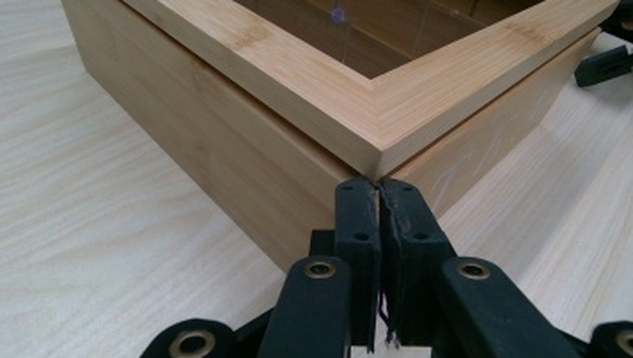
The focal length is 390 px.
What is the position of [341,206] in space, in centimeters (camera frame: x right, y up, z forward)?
(0.6, -0.6, 8.6)

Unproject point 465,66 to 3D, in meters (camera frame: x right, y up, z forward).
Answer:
(0.049, 0.037, 0.126)

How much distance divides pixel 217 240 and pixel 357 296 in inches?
4.58

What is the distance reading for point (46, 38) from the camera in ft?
0.944

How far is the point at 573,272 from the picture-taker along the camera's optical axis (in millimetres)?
188

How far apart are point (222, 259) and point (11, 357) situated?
0.078 metres

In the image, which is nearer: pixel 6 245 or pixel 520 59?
pixel 520 59

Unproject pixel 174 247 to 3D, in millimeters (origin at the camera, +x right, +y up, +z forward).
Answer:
(-63, -31, 175)

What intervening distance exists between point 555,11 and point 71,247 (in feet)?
0.827

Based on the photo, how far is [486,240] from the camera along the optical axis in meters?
0.197

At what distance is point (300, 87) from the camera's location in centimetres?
9.7

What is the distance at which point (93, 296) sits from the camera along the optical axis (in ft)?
0.511

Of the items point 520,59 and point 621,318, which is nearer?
point 520,59

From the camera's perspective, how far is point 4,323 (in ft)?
0.478

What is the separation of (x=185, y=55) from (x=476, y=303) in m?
0.126

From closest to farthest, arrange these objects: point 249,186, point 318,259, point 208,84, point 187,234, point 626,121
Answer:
point 318,259 < point 208,84 < point 249,186 < point 187,234 < point 626,121

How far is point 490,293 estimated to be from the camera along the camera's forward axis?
0.062 meters

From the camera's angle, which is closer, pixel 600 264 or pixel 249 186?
pixel 249 186

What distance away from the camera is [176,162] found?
0.212 metres

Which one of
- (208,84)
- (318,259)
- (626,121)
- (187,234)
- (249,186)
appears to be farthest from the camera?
(626,121)

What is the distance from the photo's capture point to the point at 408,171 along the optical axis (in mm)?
105

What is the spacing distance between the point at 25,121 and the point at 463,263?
24.7cm

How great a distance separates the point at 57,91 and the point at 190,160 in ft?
0.384
